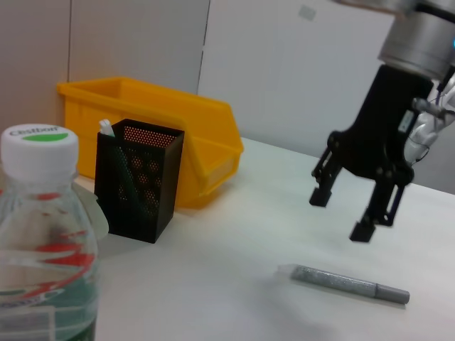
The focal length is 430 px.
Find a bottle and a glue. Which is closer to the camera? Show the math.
Bottle: at (43, 234), depth ≈ 19.4 cm
Glue: at (348, 285), depth ≈ 43.6 cm
Comparison: 19.4 < 43.6
Closer to the camera: bottle
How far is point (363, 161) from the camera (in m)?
0.370
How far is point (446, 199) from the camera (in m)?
0.755
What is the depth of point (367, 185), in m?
0.761
